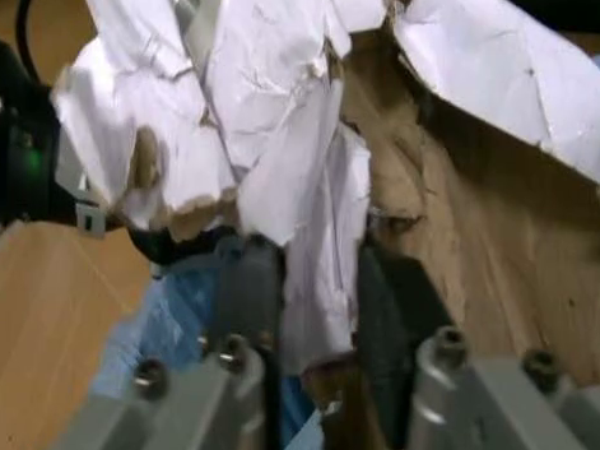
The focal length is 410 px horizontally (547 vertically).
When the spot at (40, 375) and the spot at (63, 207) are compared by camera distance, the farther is the spot at (40, 375).
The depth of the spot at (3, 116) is 6.7 inches.
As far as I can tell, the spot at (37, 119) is 7.0 inches from the camera.
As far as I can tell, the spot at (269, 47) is 5.0 inches from the camera.
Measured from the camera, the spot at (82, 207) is 7.4 inches away.
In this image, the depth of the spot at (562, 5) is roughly 33.0 inches.
